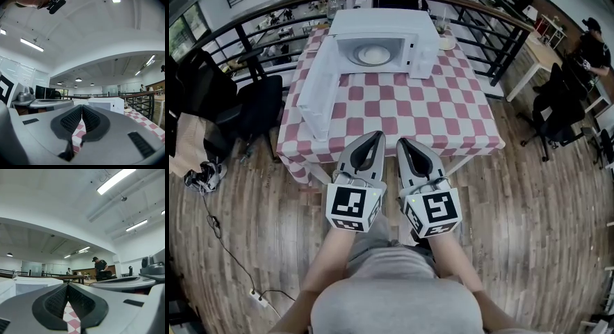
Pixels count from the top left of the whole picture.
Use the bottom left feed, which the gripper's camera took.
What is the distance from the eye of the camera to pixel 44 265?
4723mm

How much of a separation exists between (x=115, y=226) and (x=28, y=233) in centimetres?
509.8

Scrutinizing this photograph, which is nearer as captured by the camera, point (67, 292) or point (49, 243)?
point (67, 292)

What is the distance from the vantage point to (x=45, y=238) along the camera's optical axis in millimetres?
3250

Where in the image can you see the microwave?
(11,291)

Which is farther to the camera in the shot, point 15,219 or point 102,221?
point 102,221

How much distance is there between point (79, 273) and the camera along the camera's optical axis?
2749 mm

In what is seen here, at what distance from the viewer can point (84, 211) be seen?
260.5cm

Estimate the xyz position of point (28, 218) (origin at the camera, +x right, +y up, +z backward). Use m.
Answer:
(-1.238, 0.815, -1.018)

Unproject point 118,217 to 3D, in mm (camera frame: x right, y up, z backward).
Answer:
(1964, 1729, -3022)

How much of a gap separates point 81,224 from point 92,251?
3281 mm

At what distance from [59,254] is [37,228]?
14.632 ft

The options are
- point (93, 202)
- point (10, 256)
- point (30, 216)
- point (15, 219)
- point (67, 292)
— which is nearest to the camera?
point (67, 292)

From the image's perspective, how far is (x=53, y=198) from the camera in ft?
5.731

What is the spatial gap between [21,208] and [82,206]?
226.8 centimetres

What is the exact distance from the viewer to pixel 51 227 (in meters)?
1.431

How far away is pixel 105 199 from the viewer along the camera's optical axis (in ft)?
6.968

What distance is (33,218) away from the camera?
1.105 meters
